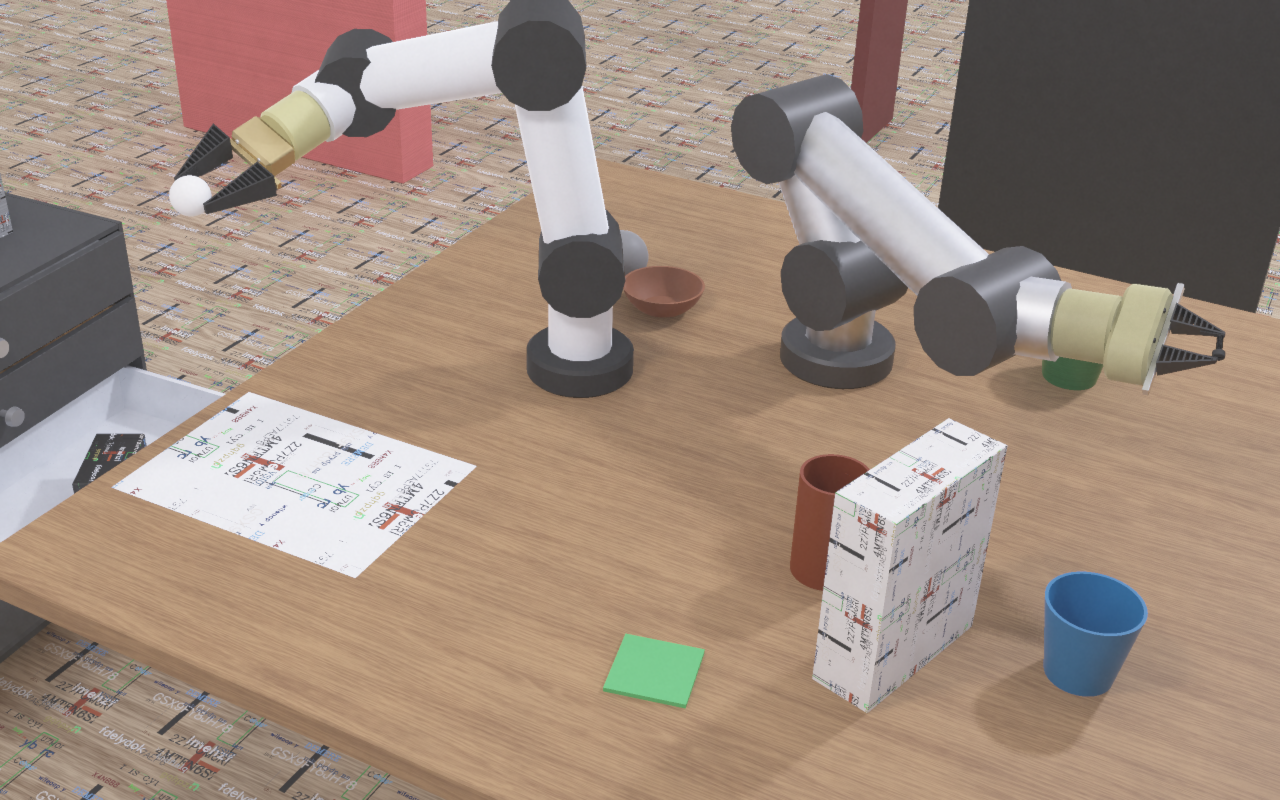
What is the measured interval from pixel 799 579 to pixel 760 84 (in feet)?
10.404

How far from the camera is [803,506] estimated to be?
1325 millimetres

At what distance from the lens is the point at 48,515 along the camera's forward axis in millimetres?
1416

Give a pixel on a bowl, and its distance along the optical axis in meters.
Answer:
(663, 290), 1.840 meters

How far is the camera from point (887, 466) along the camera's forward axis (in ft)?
3.876

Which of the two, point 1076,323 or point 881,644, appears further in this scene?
point 1076,323

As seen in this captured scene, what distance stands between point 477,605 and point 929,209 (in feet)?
1.978

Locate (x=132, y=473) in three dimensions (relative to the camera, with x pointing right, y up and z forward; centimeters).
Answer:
(-51.5, -7.5, 148.0)

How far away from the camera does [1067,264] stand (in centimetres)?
293.3

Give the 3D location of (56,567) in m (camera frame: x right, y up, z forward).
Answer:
(-0.540, -0.155, 1.349)

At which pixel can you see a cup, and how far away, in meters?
(1083, 650), 1.210 meters

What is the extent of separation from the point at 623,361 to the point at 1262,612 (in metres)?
0.702

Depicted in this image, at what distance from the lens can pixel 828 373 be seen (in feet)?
5.422

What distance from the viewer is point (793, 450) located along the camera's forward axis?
1.554 metres

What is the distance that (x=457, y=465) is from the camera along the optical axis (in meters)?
1.510

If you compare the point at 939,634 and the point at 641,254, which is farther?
the point at 641,254

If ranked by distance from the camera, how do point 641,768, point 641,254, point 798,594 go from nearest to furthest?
1. point 641,768
2. point 798,594
3. point 641,254

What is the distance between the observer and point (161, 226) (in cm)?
337.7

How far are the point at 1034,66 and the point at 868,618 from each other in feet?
6.196
